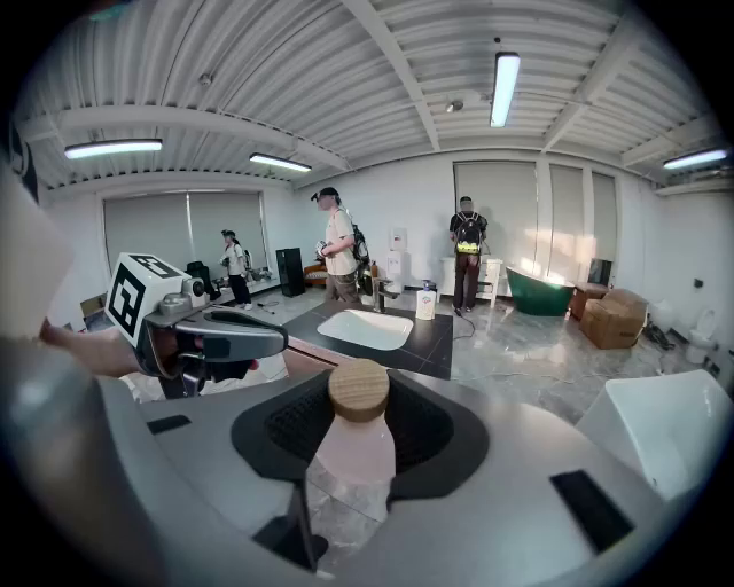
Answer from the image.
### What's the camera depth reading for the spot at (514, 259) (feet)? Reply in plain English.
About 8.5 feet from the camera.

### What's the camera depth reading for the spot at (270, 196) (feet)? Reply in plain English.
About 12.2 feet from the camera.

### What's the camera depth reading for the spot at (514, 242) (feet)? Reply in plain English.
About 8.3 feet from the camera.

